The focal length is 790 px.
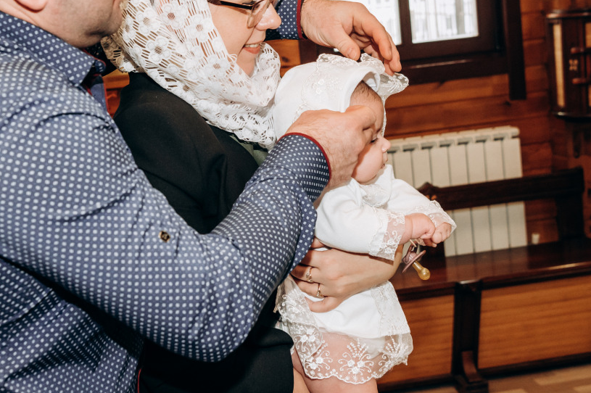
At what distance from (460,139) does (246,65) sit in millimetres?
2753

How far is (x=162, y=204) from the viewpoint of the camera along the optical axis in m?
0.91

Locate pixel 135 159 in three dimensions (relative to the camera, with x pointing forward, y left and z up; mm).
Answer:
(1168, 240, 56)

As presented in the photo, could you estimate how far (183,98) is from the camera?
1338 mm

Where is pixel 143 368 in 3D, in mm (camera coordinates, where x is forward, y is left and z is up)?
(1236, 237, -266)

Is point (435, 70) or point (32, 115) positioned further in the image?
point (435, 70)

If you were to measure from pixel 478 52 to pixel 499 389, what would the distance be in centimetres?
168

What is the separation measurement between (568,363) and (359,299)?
256 centimetres

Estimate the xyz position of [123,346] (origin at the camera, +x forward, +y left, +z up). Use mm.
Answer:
(1120, 243, -211)

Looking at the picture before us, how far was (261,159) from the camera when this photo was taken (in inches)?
55.9

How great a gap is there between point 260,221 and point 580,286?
3078mm

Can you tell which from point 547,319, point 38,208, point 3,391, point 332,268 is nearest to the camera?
point 38,208

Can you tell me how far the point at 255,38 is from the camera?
4.53 feet

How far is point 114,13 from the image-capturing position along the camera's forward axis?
102cm

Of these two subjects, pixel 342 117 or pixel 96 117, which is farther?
pixel 342 117

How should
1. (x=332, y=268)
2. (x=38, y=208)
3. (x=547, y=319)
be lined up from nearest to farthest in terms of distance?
(x=38, y=208)
(x=332, y=268)
(x=547, y=319)

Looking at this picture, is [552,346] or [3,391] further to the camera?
[552,346]

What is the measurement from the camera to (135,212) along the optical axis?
868 mm

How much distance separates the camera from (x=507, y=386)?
3683 millimetres

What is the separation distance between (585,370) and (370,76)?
8.77 ft

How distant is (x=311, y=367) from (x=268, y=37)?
25.4 inches

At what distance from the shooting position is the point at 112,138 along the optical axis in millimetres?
894

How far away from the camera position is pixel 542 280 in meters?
3.66
